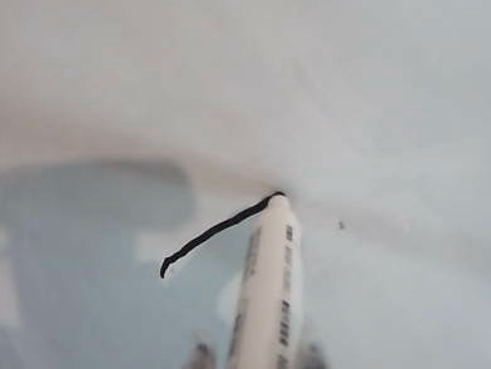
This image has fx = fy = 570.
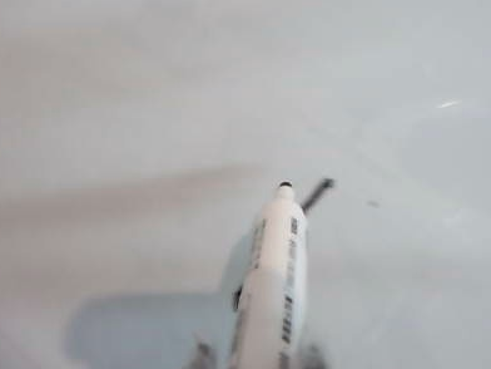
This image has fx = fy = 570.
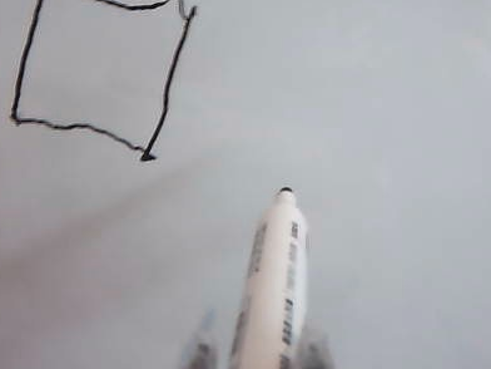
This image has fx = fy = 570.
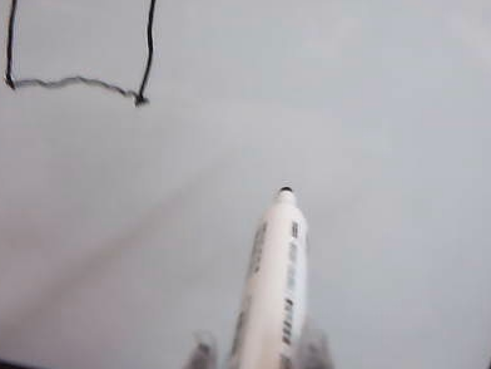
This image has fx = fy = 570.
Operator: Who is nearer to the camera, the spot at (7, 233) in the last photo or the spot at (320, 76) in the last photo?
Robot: spot at (320, 76) in the last photo
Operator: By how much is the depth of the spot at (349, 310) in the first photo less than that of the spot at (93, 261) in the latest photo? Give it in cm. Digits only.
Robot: 19
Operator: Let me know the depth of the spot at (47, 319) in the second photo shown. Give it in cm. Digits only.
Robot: 35
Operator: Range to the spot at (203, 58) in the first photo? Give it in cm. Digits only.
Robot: 19
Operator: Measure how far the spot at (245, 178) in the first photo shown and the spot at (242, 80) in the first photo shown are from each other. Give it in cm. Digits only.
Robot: 3
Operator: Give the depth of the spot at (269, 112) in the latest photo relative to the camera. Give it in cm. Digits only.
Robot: 32
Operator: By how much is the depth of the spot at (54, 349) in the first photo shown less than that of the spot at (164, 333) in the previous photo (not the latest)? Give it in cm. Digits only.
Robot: 8
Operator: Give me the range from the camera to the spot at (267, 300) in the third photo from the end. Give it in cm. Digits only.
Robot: 12
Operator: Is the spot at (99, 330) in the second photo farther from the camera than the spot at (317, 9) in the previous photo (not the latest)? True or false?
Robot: True
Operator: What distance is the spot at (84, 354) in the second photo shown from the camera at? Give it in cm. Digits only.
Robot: 34
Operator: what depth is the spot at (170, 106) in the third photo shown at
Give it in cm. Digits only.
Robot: 31
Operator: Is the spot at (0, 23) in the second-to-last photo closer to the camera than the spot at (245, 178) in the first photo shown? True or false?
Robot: False
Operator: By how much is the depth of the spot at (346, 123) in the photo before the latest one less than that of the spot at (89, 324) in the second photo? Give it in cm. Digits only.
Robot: 5
